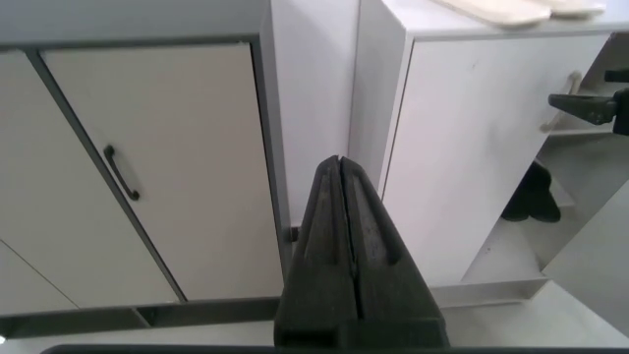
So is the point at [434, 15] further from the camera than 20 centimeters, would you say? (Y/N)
Y

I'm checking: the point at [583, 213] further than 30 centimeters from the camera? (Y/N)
Y

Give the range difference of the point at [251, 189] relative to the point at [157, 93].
11.7 centimeters

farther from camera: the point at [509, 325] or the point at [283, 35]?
the point at [509, 325]

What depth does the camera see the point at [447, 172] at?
50.2 centimeters

